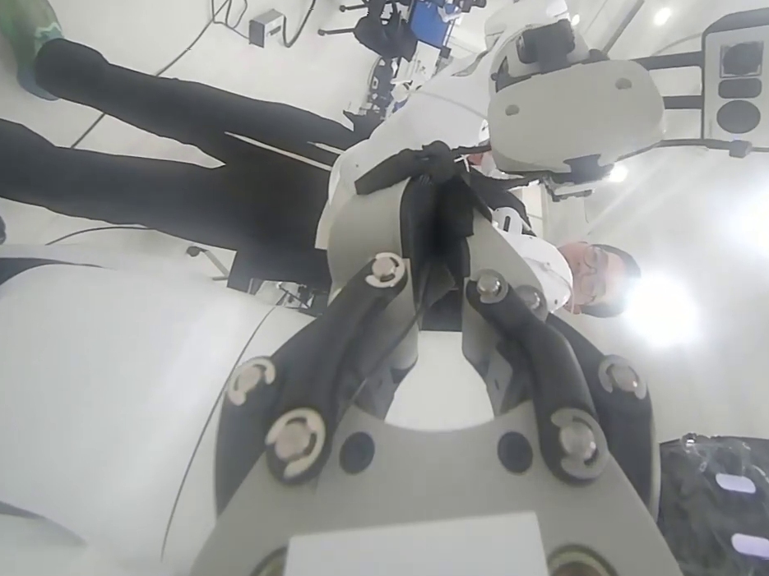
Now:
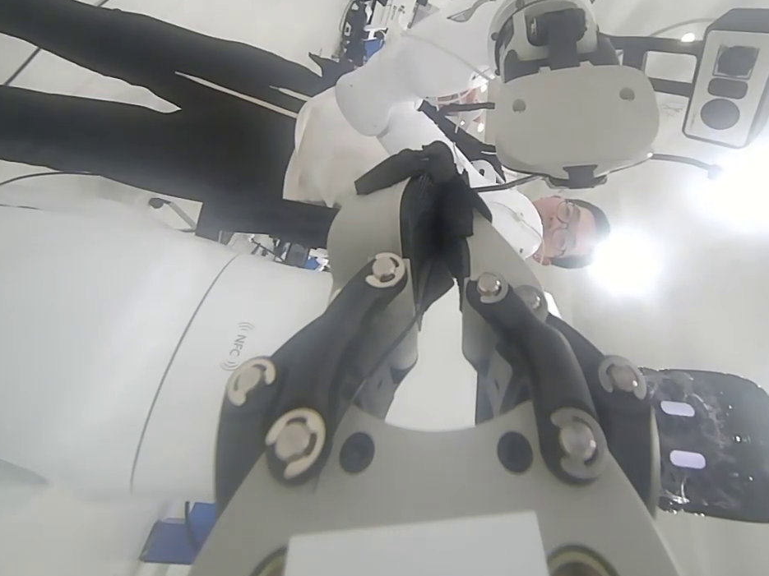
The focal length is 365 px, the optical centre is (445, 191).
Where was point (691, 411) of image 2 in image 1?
[751, 486]
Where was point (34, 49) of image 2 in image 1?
[100, 116]
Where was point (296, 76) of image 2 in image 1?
[330, 132]
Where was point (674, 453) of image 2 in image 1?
[736, 538]
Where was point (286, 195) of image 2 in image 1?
[318, 245]
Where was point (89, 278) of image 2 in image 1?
[140, 333]
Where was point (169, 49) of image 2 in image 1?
[217, 112]
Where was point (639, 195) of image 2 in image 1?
[673, 238]
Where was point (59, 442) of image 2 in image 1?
[101, 500]
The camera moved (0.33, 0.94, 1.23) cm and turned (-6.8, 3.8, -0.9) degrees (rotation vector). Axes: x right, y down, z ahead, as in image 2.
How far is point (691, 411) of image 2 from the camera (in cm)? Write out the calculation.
Same point in image 1: (751, 486)
Lens distortion: small
Corrected for the turn = (751, 486) rotated by (6.8, -3.8, 0.9) degrees = (686, 413)
Disparity in x = 686 - 691 = -5 px, too small to triangulate
Depth by eye ≈ 43.9 cm
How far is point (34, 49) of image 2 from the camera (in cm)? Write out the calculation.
Same point in image 1: (100, 116)
Lens distortion: small
Corrected for the turn = (100, 116) rotated by (6.8, -3.8, 0.9) degrees = (39, 56)
Disparity in y = 56 - 49 = 7 px, too small to triangulate
Depth by eye ≈ 110.9 cm
